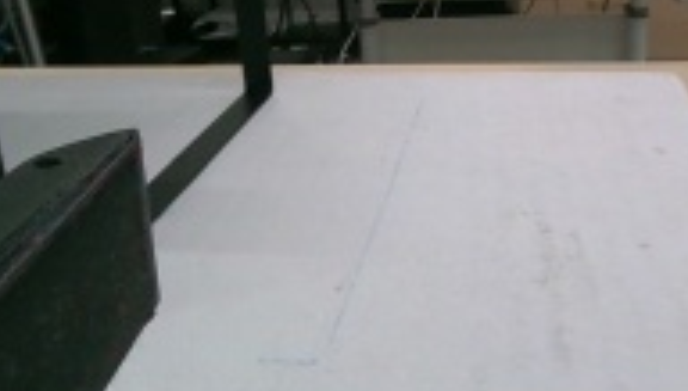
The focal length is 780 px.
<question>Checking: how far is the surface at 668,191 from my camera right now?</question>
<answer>25.4 cm</answer>
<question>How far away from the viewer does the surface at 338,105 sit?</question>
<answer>36.9 cm</answer>
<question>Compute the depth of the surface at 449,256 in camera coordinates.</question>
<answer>22.9 cm</answer>
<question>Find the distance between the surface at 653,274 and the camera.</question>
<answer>20.9 cm</answer>
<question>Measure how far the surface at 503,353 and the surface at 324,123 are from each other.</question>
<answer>18.3 cm</answer>
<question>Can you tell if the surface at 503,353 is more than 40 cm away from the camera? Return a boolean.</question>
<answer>False</answer>
